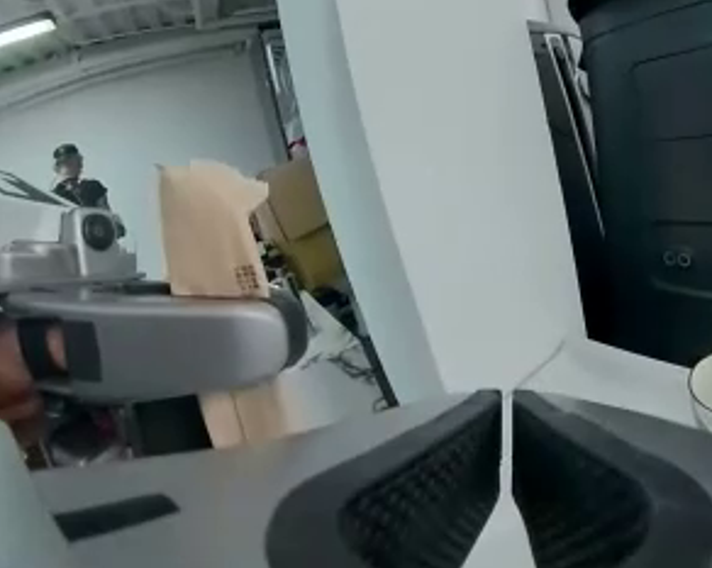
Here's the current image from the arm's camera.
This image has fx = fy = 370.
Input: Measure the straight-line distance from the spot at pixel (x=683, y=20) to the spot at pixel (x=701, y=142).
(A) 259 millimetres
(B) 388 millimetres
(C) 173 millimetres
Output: C
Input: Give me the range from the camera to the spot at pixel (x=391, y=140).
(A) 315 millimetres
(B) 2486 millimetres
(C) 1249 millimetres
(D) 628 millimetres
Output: A
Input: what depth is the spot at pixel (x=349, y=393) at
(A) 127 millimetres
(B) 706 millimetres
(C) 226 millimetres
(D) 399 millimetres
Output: B
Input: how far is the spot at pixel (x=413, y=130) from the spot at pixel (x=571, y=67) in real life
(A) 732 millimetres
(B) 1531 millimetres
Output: A
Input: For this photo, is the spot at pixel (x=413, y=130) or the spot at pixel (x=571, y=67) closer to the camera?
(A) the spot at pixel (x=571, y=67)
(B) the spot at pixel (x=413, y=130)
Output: B
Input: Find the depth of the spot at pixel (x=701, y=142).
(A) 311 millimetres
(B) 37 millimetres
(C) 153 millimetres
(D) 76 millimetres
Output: A
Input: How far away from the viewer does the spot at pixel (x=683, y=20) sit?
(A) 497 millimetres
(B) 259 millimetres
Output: B
